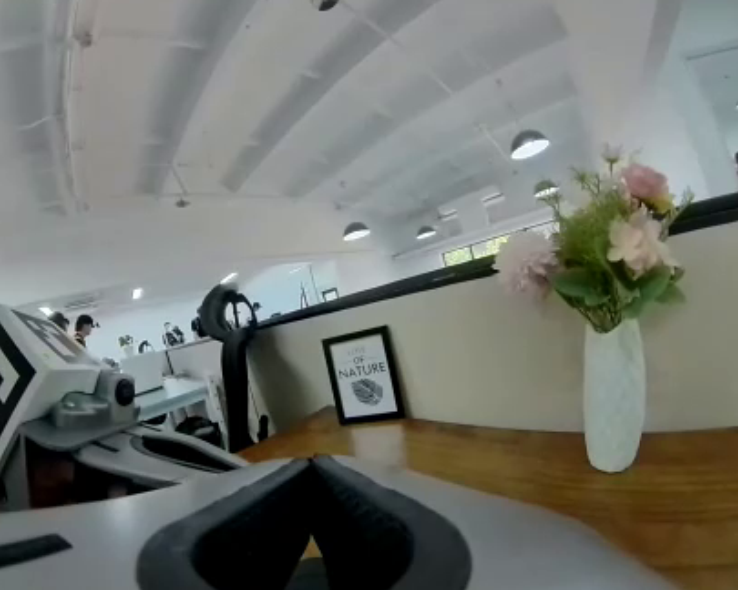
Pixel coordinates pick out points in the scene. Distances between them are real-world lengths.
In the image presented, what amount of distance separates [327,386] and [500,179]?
5923 millimetres

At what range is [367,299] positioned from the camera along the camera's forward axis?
0.64 meters

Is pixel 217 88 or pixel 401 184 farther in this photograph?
pixel 401 184

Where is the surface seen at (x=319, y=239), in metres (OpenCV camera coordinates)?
(-0.958, -1.119, 5.394)

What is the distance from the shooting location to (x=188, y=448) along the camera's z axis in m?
0.14

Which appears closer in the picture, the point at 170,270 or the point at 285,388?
the point at 285,388

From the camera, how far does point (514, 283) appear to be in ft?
0.87

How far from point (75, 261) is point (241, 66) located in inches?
142.47

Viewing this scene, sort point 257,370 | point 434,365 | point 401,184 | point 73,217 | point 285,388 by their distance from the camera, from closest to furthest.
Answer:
point 434,365 → point 285,388 → point 257,370 → point 73,217 → point 401,184

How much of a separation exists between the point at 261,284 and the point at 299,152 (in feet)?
9.12

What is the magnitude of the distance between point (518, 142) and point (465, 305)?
11.943ft

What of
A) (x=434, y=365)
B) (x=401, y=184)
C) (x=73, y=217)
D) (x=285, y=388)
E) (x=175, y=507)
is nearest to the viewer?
(x=175, y=507)

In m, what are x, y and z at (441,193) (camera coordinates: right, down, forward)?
(1.543, -2.097, 5.671)

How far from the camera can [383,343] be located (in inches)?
23.18

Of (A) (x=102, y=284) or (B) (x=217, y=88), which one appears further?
(A) (x=102, y=284)

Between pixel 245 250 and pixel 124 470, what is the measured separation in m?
4.98

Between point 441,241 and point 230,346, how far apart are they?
223.84 inches

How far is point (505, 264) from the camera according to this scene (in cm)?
27.5

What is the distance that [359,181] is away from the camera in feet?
16.33

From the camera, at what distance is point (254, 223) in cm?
464.4

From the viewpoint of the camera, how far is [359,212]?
5.87 metres

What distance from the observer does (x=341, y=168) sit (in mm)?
4475

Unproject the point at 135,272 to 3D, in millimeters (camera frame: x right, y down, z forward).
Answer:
(-3582, -432, 3357)
